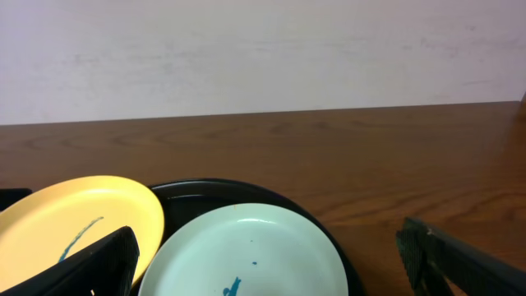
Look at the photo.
sideways move to the yellow plate @ x=71, y=213: left 22.8 cm
the yellow plate @ x=71, y=213 range from camera: 31.8 cm
